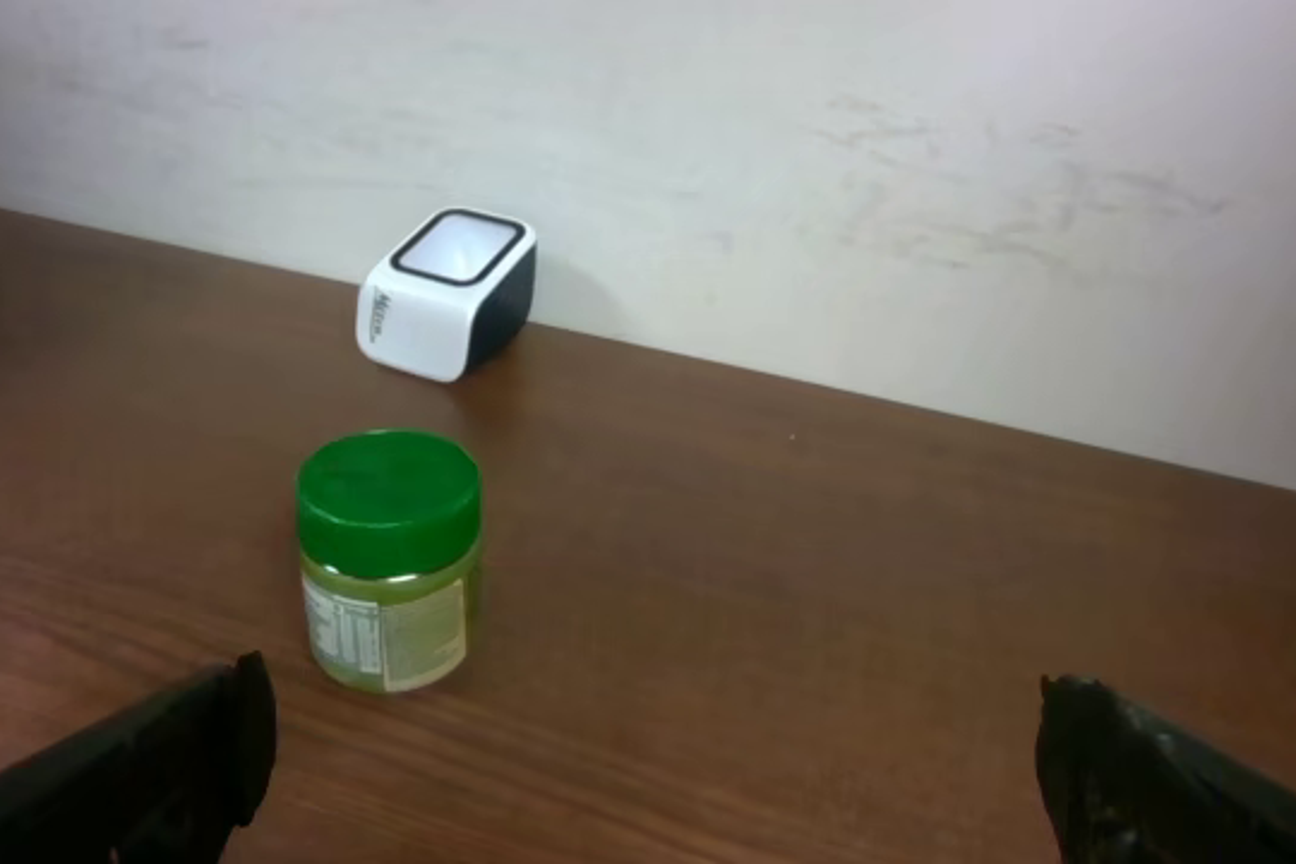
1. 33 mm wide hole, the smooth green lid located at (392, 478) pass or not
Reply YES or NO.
NO.
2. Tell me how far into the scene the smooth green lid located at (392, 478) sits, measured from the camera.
28.3 cm, roughly.
